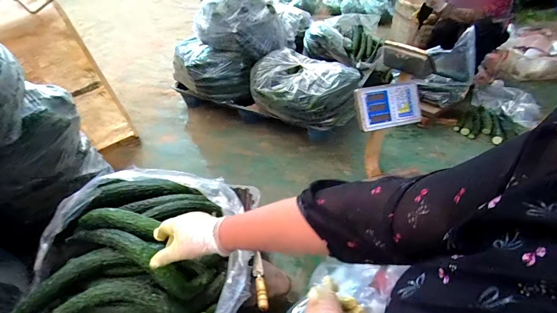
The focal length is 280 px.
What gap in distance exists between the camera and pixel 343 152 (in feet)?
4.324

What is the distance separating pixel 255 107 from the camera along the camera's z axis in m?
1.437

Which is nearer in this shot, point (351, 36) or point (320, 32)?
point (320, 32)

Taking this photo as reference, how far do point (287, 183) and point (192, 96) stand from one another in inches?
32.94

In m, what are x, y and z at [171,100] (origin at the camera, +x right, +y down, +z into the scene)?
(-0.722, -0.376, 1.900)

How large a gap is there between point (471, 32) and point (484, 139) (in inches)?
20.92

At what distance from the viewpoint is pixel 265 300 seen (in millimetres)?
728

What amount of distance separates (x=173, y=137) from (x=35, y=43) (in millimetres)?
679

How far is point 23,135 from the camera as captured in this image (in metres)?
0.670

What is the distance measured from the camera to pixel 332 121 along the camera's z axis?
1.254 m

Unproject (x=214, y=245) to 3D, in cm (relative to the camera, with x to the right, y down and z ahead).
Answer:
(-9.8, 13.5, 42.8)

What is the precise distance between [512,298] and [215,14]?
1405 mm

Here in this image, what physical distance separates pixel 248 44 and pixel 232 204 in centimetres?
93.1

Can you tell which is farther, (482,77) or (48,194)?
(482,77)

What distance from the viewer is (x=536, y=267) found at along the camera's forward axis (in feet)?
0.520

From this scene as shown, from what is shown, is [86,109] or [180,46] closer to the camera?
[86,109]

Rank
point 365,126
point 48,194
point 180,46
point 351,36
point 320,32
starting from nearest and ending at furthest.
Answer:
point 48,194, point 365,126, point 180,46, point 320,32, point 351,36

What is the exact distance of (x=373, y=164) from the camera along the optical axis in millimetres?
1190

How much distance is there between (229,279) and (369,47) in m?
1.801

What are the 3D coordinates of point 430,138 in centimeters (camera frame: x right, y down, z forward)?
(79.4, -9.4, 146.9)

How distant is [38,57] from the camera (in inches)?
41.63

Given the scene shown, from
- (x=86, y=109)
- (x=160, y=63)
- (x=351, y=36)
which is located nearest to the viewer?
(x=86, y=109)

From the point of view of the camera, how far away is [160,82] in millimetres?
2030
